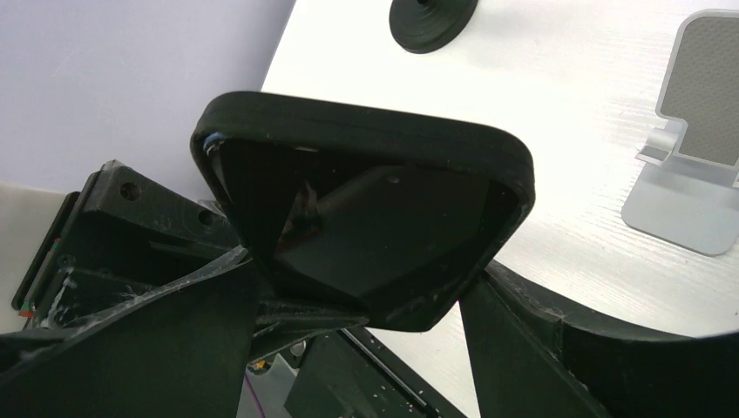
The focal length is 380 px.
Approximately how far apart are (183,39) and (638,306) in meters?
0.673

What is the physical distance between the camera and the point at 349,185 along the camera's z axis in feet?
0.271

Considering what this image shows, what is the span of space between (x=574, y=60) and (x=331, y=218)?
0.335 meters

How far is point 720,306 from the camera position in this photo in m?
0.252

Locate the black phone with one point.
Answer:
[365,209]

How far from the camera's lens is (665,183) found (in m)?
0.275

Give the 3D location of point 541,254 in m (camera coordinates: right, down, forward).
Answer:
(0.153, 0.042, 0.328)

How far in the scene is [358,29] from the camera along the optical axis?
51.5 cm

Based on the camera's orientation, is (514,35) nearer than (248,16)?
Yes

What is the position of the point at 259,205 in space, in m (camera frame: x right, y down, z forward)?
(-0.027, -0.001, 0.095)

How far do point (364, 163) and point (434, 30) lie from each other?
398 mm

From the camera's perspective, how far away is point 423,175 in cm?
7.5

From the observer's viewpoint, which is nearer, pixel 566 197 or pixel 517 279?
pixel 517 279

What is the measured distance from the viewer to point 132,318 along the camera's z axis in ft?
0.239

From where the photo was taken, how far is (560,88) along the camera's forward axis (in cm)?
33.8

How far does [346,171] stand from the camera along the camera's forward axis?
7.8 cm

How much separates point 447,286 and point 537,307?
4.3 centimetres

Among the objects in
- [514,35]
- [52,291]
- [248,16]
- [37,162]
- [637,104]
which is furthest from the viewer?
[248,16]
